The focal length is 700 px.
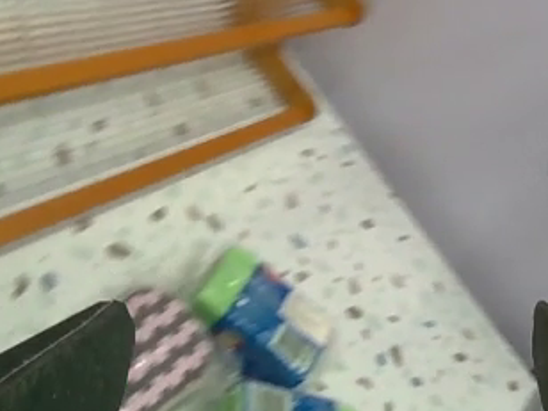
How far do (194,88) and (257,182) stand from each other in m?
0.13

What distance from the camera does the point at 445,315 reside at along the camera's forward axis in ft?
2.77

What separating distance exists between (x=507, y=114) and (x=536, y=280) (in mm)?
224

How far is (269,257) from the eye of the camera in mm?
732

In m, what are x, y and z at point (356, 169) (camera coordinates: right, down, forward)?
(0.109, -0.046, 0.899)

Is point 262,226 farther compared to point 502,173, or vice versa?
point 502,173

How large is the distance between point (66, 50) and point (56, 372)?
45.6cm

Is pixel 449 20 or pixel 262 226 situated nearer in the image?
pixel 262 226

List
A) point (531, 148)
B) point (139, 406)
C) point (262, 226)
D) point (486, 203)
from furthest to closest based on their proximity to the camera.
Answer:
1. point (486, 203)
2. point (531, 148)
3. point (262, 226)
4. point (139, 406)

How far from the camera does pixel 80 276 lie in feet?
1.98

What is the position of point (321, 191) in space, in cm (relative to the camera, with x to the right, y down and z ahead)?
(5.8, -1.7, 83.6)

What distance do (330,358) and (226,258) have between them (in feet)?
0.56

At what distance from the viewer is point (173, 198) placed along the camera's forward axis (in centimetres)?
70.3

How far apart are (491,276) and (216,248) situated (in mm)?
411

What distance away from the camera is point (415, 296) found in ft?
2.73

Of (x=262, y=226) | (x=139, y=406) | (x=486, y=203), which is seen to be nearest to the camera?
(x=139, y=406)

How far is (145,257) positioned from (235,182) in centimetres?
15.6

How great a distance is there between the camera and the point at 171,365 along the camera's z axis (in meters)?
0.54

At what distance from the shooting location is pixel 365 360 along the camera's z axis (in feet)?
2.40

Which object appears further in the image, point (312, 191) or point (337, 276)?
point (312, 191)

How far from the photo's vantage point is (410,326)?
2.613 ft

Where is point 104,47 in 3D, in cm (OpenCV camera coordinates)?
(-13.1, -12.4, 56.4)

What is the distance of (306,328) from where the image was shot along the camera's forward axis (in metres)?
0.62
